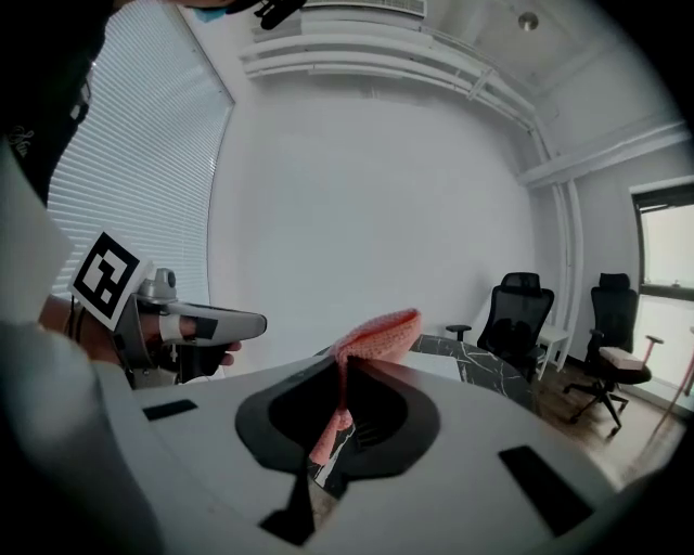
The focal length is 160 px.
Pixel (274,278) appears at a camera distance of 108.9 centimeters.
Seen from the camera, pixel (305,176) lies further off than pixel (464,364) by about 55.9 centimeters.
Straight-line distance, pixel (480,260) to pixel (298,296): 150.6 centimeters.
